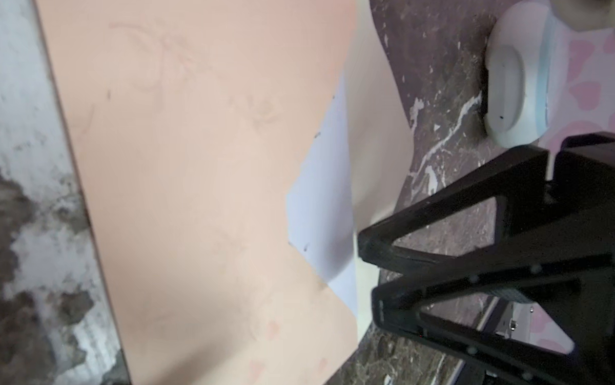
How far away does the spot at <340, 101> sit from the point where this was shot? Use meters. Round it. Roughly 0.16 meters
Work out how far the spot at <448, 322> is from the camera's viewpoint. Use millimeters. Roughly 135 millimeters
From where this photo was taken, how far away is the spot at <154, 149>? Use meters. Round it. Roughly 0.08 meters
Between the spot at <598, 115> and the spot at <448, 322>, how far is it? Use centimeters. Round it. Roughly 60 centimeters
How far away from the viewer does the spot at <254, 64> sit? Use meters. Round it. Roughly 0.11 meters
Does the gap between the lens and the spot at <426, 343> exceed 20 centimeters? Nope
